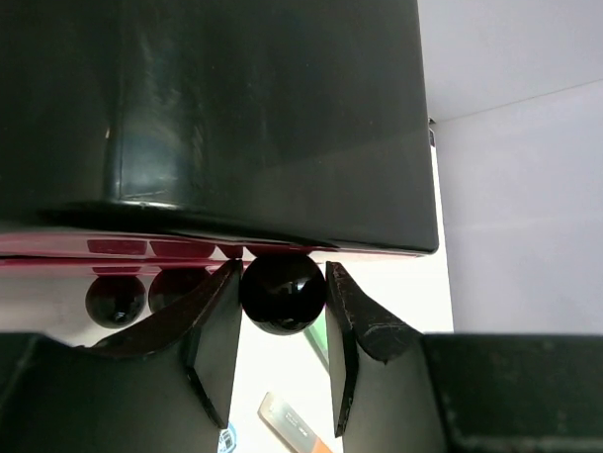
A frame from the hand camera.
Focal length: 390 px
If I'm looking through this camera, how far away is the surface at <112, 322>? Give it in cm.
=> 20.2 cm
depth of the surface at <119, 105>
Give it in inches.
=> 2.6 in
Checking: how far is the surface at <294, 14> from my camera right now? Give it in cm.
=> 10.7 cm
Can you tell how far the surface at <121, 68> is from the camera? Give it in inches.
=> 2.7 in
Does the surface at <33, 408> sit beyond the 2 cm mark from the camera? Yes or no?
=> yes
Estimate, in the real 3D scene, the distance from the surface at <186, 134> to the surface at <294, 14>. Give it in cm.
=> 5.6 cm
